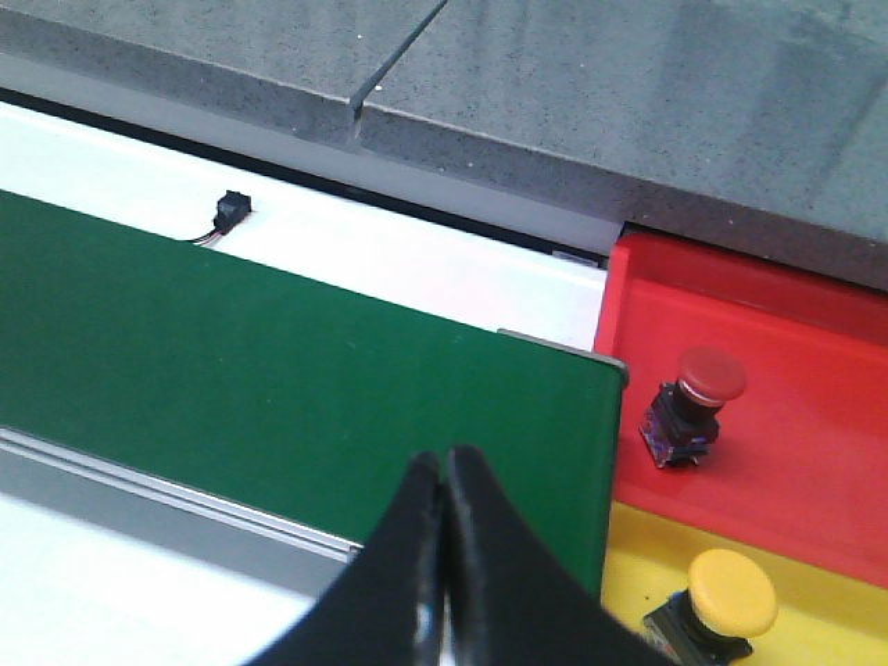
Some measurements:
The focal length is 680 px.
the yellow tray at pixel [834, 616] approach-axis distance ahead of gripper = 7.6 in.
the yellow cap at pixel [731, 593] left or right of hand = Right.
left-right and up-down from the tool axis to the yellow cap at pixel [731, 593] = 4.8 in to the right, 5.7 in down.
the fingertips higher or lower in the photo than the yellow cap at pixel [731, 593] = Higher.
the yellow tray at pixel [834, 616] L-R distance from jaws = 8.1 in to the right.
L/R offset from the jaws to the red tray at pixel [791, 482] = 8.5 in to the right.
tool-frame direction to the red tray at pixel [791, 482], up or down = Down.
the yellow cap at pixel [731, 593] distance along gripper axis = 5.5 in.
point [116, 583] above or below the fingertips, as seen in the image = Below.
